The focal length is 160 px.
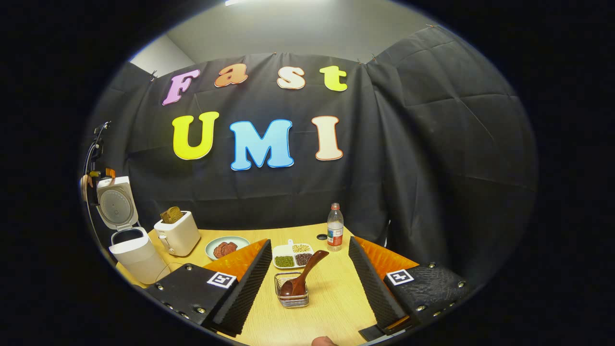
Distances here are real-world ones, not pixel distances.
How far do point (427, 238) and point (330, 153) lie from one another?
0.802 m

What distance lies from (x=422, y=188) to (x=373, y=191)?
1.040 ft

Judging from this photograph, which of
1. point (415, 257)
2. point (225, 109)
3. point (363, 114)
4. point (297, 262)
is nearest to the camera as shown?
point (297, 262)

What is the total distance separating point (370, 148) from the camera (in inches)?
35.79

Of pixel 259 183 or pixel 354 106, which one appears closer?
pixel 259 183

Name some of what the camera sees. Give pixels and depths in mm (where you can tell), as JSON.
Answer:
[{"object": "dark wooden spoon", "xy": [302, 274], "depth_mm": 293}, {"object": "wire chopstick holder", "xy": [291, 298]}, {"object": "cream toaster", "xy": [178, 233]}, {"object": "wooden table", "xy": [331, 307]}, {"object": "water bottle", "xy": [335, 226]}, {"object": "white rice cooker", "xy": [132, 252]}]

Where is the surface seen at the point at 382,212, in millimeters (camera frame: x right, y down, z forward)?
(452, 260, 852)

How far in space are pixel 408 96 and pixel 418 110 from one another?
0.420ft

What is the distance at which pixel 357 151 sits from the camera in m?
0.952

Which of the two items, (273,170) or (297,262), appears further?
(273,170)

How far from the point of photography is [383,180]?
2.859 ft

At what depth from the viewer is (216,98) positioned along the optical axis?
74.0 cm

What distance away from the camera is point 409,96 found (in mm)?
628

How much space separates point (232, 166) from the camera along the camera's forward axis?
0.809 meters

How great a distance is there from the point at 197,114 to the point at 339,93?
97.6 cm

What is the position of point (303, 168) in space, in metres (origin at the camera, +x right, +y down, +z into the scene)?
(-0.029, -0.044, 0.913)

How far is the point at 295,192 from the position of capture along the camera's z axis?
0.908m

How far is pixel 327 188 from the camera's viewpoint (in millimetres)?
944
